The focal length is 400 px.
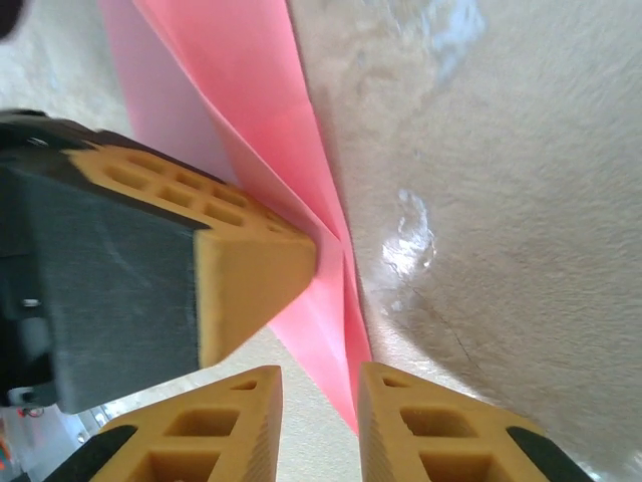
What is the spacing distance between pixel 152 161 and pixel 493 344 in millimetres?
101

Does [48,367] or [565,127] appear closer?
[565,127]

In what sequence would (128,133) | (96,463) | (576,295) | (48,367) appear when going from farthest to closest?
(128,133) → (48,367) → (576,295) → (96,463)

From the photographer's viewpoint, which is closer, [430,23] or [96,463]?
[96,463]

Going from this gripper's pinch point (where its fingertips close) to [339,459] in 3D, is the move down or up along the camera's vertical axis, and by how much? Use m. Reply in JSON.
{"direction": "down", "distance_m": 0.041}

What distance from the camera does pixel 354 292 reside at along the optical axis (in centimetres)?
11.0

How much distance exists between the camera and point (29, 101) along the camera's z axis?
24.5cm

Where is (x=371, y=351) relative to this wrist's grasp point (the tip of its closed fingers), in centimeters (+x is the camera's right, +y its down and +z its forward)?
(1.4, -0.2, 1.8)

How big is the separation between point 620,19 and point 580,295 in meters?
0.047

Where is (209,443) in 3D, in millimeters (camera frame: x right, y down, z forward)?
(-17, 31, 60)

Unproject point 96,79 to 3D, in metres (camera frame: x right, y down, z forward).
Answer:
(-0.102, -0.073, 0.181)

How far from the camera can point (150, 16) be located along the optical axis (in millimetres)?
142

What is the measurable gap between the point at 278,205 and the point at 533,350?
77 millimetres

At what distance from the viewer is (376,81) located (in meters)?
0.092

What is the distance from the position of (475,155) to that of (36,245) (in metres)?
0.090

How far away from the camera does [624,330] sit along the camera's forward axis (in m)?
0.072

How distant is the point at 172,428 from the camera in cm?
6.6

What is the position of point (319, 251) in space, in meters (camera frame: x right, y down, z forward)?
(0.000, 0.004, 0.115)

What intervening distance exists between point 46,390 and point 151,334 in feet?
0.115

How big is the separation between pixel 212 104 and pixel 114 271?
0.072m

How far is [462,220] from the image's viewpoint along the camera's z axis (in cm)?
8.6

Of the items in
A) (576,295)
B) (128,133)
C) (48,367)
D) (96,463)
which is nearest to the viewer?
(96,463)

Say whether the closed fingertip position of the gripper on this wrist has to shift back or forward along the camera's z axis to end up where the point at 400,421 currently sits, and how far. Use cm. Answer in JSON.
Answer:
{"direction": "back", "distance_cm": 2.8}

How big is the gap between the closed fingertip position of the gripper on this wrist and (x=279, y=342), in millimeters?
48

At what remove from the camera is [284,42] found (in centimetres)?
10.6

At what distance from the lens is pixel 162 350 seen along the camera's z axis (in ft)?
0.295
